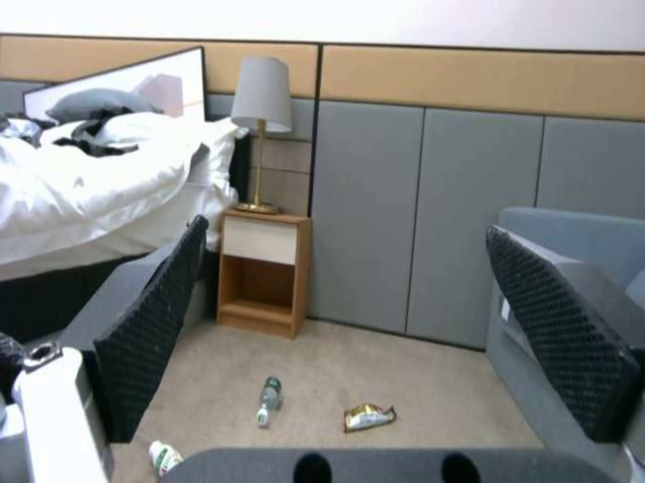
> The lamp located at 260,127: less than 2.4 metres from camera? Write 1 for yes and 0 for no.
1
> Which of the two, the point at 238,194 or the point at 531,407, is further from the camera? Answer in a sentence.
Of the pair the point at 238,194 and the point at 531,407, the one farther out is the point at 238,194.
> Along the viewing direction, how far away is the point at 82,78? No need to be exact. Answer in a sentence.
The distance from the camera to the point at 82,78 is 2.0 metres.
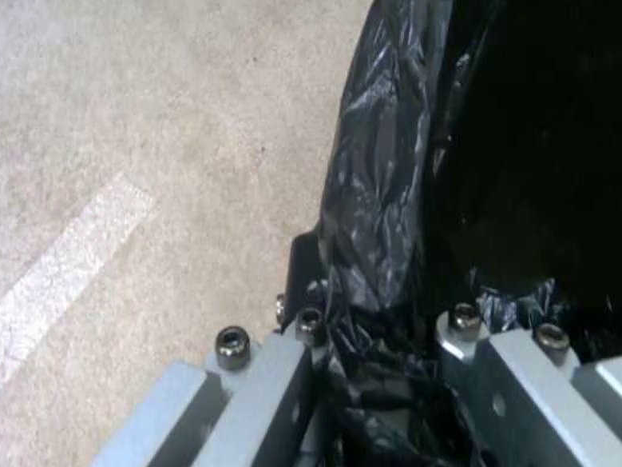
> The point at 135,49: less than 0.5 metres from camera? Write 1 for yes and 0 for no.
1
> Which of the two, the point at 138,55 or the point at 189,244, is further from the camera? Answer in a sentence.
Of the pair the point at 138,55 and the point at 189,244, the one farther out is the point at 138,55.
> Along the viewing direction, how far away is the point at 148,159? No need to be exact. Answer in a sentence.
The distance from the camera to the point at 148,159 is 0.3 metres.
